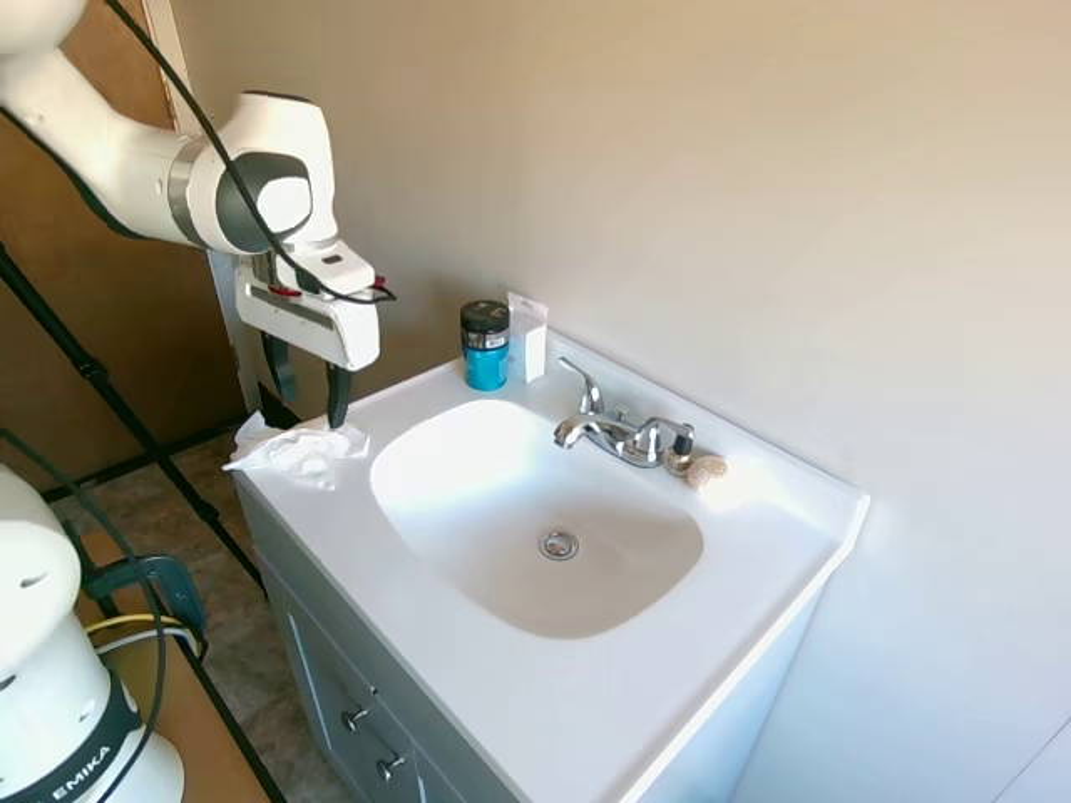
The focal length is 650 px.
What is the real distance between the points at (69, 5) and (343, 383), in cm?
41.4
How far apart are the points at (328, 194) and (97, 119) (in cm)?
19.2
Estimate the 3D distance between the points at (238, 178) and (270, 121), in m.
0.080
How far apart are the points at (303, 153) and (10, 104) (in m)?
0.211
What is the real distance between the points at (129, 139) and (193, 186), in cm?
8.2
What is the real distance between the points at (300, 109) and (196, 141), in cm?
9.7
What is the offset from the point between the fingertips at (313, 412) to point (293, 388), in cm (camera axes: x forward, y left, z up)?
1.4, 2.9, 2.8
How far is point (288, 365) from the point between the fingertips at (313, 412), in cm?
6.3
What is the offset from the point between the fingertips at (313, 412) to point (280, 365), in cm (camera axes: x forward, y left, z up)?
-1.4, 3.4, 5.5
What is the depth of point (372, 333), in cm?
67.5
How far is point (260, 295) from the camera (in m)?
0.724
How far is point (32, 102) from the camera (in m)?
0.464
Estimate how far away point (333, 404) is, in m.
0.728
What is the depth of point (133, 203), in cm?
54.7
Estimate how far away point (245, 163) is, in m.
0.530
